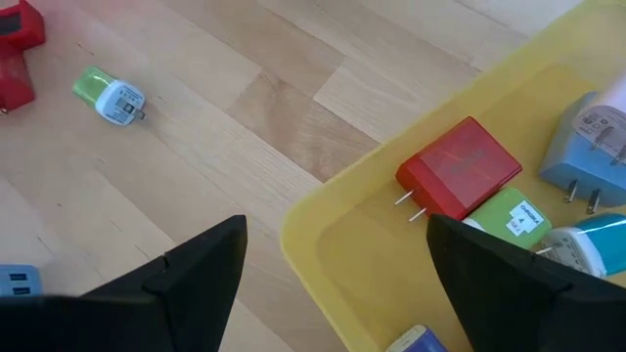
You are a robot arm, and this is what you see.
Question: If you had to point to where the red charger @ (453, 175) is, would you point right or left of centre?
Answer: Right.

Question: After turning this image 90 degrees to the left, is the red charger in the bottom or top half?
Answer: Top.

